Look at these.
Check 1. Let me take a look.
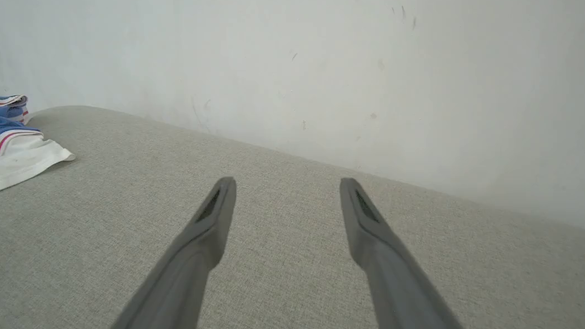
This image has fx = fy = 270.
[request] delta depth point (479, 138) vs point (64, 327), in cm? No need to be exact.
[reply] ~25 centimeters
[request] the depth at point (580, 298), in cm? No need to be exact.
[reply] ~22 centimeters
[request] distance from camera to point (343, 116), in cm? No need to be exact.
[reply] ~50 centimeters
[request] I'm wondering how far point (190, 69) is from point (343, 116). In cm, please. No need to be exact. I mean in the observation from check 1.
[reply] ~34 centimeters
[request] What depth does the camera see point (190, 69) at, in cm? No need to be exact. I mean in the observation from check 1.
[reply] ~58 centimeters
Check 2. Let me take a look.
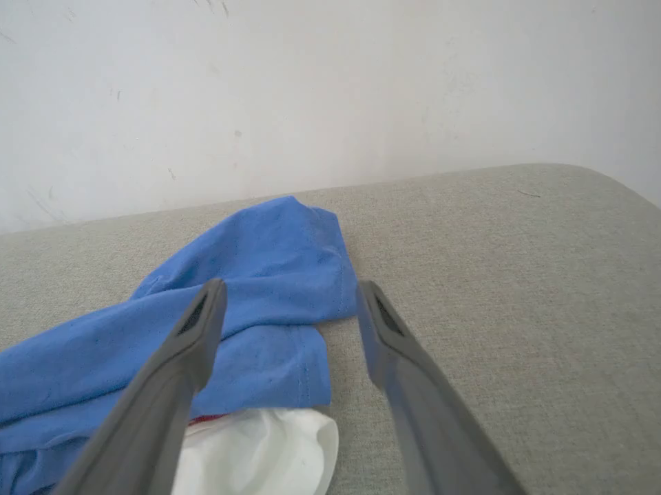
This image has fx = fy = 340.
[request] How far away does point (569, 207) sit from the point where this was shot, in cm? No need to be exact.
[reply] ~34 centimeters
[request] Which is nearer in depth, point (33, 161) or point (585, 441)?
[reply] point (585, 441)
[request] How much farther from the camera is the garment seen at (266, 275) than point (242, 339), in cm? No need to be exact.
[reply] ~5 centimeters
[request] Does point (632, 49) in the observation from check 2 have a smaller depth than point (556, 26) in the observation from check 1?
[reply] no
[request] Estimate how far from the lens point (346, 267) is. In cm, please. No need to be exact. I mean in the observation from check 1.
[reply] ~24 centimeters
